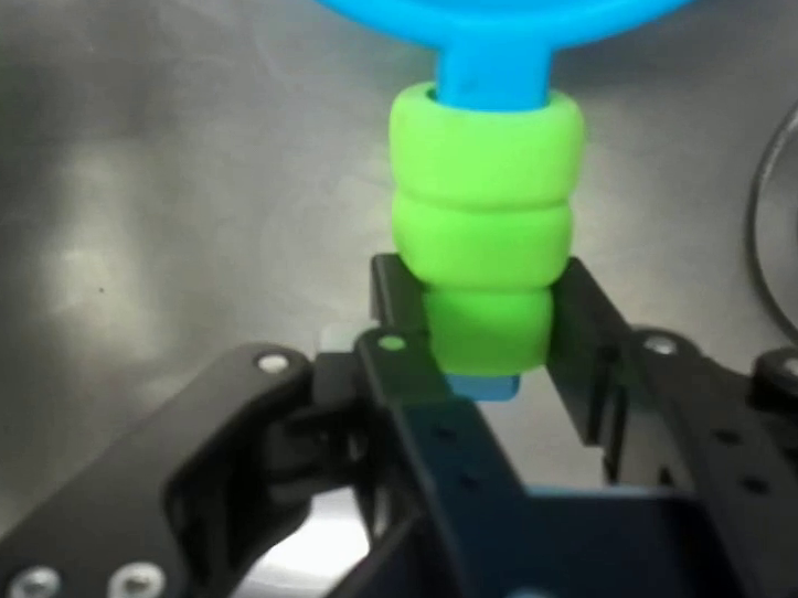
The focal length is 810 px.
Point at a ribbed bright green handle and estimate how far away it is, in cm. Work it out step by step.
Location: (483, 161)
Opposite edges: (470, 374), (488, 113)
Span in the image = √((488 - 470)² + (374 - 113)²) = 262 px
True span ≈ 5.1 cm
Depth = focal length × true span / span in the image = 810 × 5.1 / 262 = 15.8 cm
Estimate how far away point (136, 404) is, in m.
0.264
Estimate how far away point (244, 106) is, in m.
0.219
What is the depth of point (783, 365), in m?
0.121
